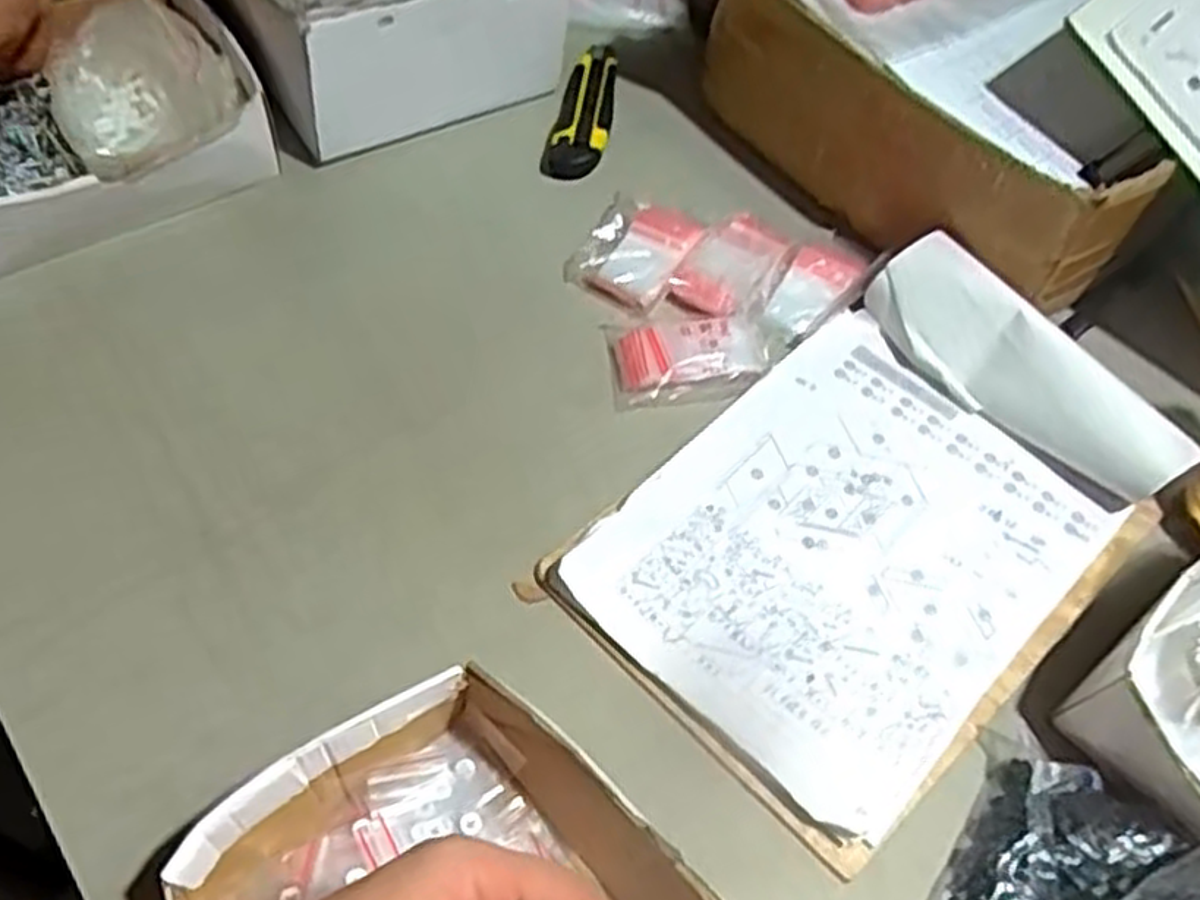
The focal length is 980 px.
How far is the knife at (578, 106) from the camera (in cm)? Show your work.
Edges: (610, 47), (561, 181)
True span across the line of sight ~ 10.5 cm
Span in pixels = sqrt((610 - 561)**2 + (181 - 47)**2) = 143 px
Depth = focal length * true span / span in pixels = 980 * 10.5 / 143 = 72.0 cm
